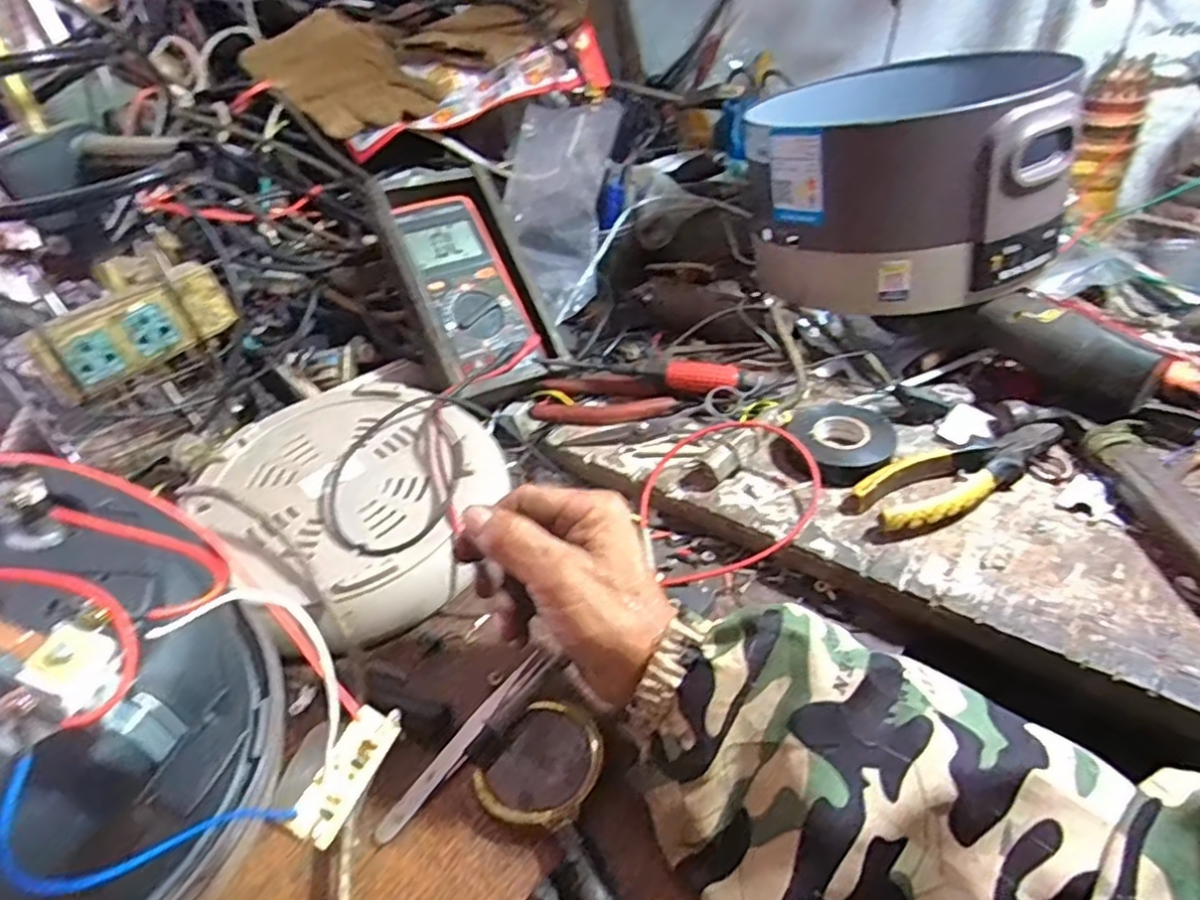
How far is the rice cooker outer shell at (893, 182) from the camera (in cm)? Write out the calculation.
Endpoints: (743, 131), (1080, 131)
Physical size ≈ 27.4 cm
Size in the image = 1080 - 743 = 337 px
Focal length ≈ 700 px
Depth = focal length × physical size / size in the image = 700 × 27.4 / 337 = 56.9 cm
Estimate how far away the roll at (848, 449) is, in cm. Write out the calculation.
Endpoints: (809, 406), (860, 479)
Physical size ≈ 6.3 cm
Size in the image = √((860 - 809)² + (479 - 406)²) = 89 px
Depth = focal length × physical size / size in the image = 700 × 6.3 / 89 = 49.6 cm
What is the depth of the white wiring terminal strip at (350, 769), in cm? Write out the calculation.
Endpoints: (396, 710), (310, 842)
Physical size ≈ 6.1 cm
Size in the image = √((396 - 310)² + (842 - 710)²) = 158 px
Depth = focal length × physical size / size in the image = 700 × 6.1 / 158 = 27.0 cm
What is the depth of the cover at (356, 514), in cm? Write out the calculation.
Endpoints: (253, 586), (460, 407)
Physical size ≈ 19.0 cm
Size in the image = √((460 - 253)² + (586 - 407)²) = 274 px
Depth = focal length × physical size / size in the image = 700 × 19.0 / 274 = 48.5 cm
